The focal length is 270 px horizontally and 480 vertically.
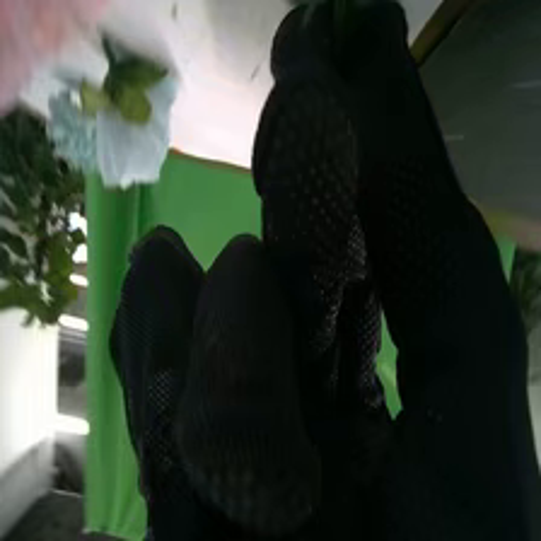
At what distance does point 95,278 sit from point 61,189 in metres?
1.556

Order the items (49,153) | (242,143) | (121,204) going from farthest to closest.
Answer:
(49,153)
(121,204)
(242,143)

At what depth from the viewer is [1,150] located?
2.066 meters

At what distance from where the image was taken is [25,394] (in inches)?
101.17

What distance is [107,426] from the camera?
129.6 centimetres

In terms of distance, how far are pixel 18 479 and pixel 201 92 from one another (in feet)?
11.529

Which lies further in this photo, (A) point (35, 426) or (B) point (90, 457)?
(A) point (35, 426)

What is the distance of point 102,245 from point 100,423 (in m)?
0.488

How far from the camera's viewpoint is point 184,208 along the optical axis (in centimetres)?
125.4

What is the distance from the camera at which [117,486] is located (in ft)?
4.329

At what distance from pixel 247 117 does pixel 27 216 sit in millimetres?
2877

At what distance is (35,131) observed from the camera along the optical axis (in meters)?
2.163

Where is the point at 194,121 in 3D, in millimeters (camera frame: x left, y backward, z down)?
(56, -195, -59)

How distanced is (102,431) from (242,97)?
1.487 metres

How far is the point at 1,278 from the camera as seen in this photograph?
2.192 m

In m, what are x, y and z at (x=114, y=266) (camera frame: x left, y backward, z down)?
(0.721, -1.234, -0.004)

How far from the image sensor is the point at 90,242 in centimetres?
121.6

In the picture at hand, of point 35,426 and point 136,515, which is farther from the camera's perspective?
point 35,426

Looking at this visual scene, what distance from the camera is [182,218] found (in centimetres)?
125.6

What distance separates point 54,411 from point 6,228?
1348mm

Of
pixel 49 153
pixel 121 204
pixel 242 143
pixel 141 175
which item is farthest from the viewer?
pixel 49 153

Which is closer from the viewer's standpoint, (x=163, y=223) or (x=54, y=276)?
(x=163, y=223)

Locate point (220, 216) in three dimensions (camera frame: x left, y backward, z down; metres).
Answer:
(0.242, -1.265, -0.136)
